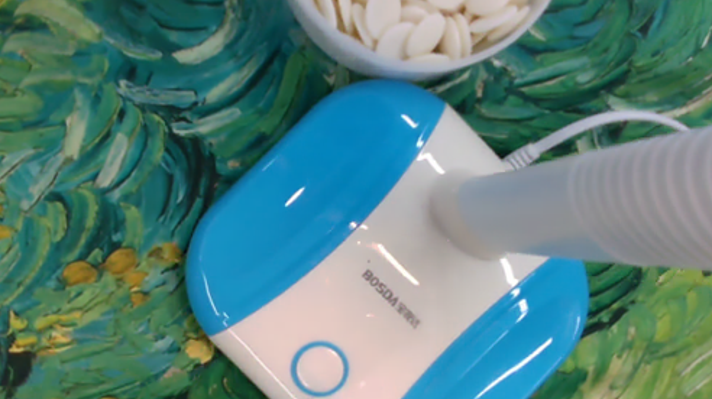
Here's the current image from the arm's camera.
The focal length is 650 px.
<question>Compute the norm of the vector from the white bowl near (345, 49) to the button near (319, 362).
a) 14.1 cm b) 3.6 cm c) 7.1 cm d) 27.9 cm</question>
<answer>a)</answer>
<question>Width of the button please.
a) 2.6 cm b) 4.2 cm</question>
<answer>a)</answer>
<question>Give the depth of the white bowl relative to the camera.
a) 60.9 cm b) 131.0 cm c) 28.3 cm d) 281.9 cm</question>
<answer>c)</answer>
<question>Give me the range from the camera to the button.
a) 15.0 cm b) 30.5 cm</question>
<answer>b)</answer>
